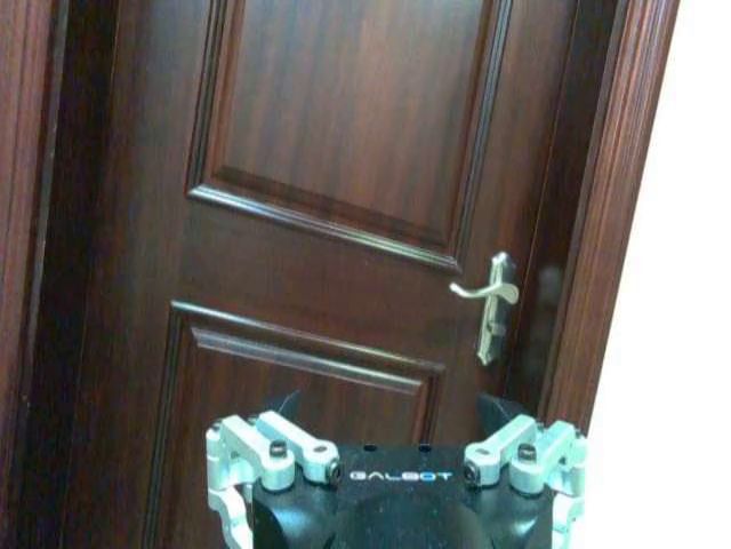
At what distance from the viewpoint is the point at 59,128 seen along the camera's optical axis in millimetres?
444

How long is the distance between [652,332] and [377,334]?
42.7cm

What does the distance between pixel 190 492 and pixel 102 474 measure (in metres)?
0.131

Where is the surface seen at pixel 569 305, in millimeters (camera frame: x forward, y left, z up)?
(532, -288, -27)

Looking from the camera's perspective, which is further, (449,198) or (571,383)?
(449,198)

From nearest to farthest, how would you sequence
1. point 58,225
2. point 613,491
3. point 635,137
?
point 58,225 → point 635,137 → point 613,491

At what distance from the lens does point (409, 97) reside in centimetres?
58.3

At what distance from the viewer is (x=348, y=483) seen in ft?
0.426

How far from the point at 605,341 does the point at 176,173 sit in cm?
64.9

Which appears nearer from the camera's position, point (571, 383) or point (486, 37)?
point (571, 383)

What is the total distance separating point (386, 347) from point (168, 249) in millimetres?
354

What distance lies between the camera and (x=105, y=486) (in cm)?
57.4

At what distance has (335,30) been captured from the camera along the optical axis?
56.3cm

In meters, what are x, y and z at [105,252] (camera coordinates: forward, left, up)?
(0.543, 0.387, 0.031)

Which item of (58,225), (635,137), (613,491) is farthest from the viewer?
(613,491)

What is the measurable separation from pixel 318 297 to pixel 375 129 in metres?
0.217

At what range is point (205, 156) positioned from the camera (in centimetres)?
55.2

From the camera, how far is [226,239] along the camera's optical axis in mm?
566

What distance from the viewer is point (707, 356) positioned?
1.924ft

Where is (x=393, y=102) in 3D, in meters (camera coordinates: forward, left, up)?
(0.581, -0.038, 0.209)

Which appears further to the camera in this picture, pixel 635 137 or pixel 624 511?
pixel 624 511

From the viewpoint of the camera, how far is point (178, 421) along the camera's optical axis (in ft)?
1.903

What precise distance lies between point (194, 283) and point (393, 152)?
34.2 centimetres
